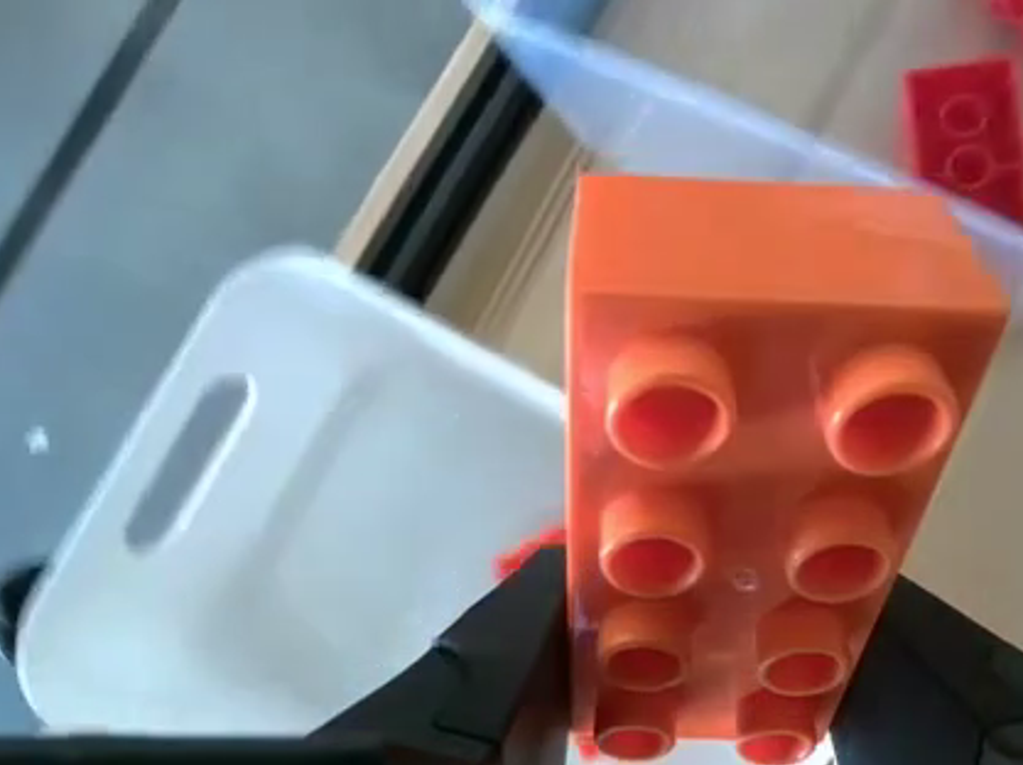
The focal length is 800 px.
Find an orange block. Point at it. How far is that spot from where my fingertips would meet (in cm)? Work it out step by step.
Where the fingertips would meet: pixel (697, 587), depth ~ 11.0 cm
Orange block: pixel (778, 467), depth ~ 6.4 cm
Forward = object depth - fingertip depth = 6.4 - 11.0 = -4.6 cm
Right of the fingertips ~ 0.2 cm
Down from the fingertips ~ -1.8 cm
Straight-line distance = sqrt(forward**2 + right**2 + down**2) = sqrt((-4.6)**2 + 0.2**2 + (-1.8)**2) = 4.9 cm
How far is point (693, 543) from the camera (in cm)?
6.6
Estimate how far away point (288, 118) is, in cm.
133.9
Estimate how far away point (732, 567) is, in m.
0.072
